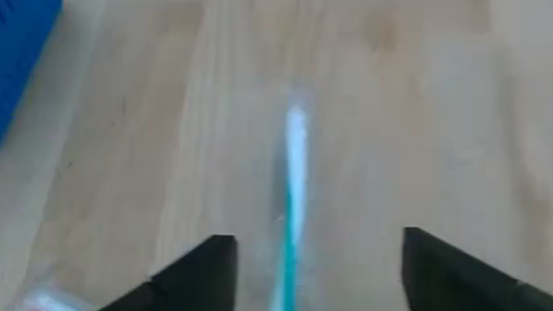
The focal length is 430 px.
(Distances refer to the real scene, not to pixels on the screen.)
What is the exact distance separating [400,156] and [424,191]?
1.8 centimetres

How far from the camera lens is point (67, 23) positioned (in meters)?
0.214

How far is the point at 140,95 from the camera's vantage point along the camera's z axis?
195 mm

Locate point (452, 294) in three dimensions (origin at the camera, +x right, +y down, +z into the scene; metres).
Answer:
(0.033, 0.026, 0.078)

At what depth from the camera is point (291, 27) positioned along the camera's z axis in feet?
0.694

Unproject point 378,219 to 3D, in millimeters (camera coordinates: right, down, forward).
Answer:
(40, 25, 168)

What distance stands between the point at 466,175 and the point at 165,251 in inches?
4.94

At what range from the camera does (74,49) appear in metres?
0.207

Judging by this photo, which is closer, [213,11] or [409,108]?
[409,108]

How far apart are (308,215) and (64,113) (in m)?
0.118

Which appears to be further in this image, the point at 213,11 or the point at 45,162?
the point at 213,11

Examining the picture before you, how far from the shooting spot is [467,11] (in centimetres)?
21.5

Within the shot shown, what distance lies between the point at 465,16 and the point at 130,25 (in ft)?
0.546

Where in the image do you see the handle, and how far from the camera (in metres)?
[291,249], 0.162 metres

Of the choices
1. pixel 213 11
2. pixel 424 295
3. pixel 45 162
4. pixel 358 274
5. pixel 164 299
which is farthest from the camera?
pixel 213 11

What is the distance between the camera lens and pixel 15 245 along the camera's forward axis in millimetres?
165

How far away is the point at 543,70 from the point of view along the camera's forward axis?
19.9cm

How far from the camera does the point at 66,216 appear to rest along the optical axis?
0.171 meters

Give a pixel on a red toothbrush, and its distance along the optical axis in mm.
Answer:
[50,309], 155 mm
